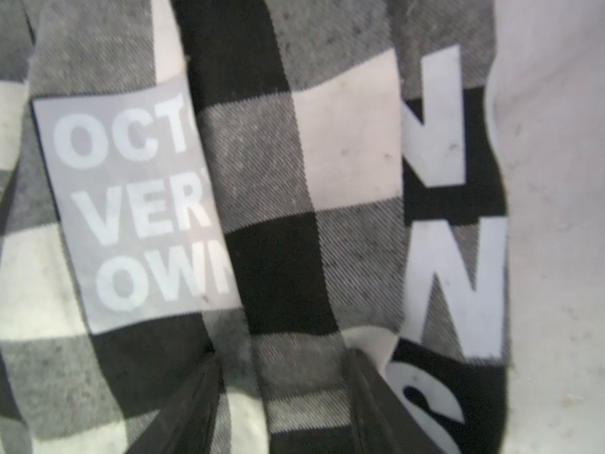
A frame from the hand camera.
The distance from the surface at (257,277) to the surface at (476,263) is 2.9 inches.
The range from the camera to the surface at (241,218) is 3.5 inches.
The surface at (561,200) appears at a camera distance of 3.5 inches.
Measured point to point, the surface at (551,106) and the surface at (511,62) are 0.7 inches apart.
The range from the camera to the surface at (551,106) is 3.4 inches.
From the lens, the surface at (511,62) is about 3.4 inches away.
